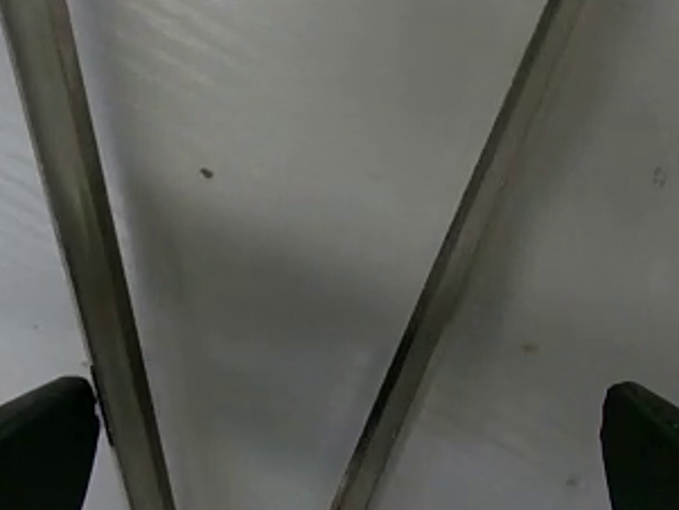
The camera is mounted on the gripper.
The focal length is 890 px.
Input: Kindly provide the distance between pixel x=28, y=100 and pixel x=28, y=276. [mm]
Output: Around 31 mm, point to point.
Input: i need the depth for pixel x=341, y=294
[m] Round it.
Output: Its depth is about 0.16 m.
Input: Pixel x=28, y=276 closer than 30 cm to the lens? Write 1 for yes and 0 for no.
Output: 1
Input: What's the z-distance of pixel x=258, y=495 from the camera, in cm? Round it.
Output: Its depth is about 17 cm.
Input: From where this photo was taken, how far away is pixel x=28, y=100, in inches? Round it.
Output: Around 6 in.
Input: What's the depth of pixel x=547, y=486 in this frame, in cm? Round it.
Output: Maybe 17 cm.
